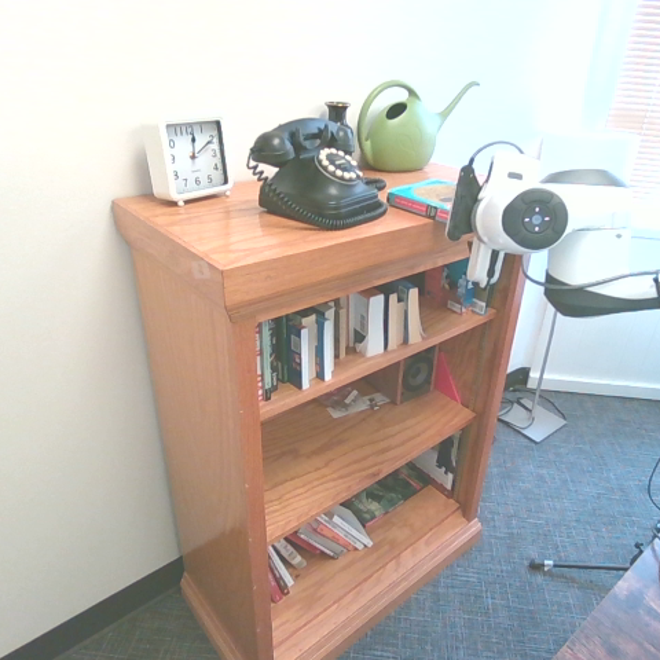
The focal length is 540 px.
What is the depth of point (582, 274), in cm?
65.9
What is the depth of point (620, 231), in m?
0.65
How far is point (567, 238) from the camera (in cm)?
66.3
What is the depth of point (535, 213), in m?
0.61
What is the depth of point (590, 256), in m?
0.65
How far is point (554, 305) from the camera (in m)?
0.70
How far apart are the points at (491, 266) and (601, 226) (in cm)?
17.3
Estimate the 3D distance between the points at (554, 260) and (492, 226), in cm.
9.8
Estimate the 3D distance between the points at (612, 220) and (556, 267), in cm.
8.3
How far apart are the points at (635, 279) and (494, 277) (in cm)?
20.4
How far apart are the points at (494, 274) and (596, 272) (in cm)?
17.2
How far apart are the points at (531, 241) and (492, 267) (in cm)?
16.5
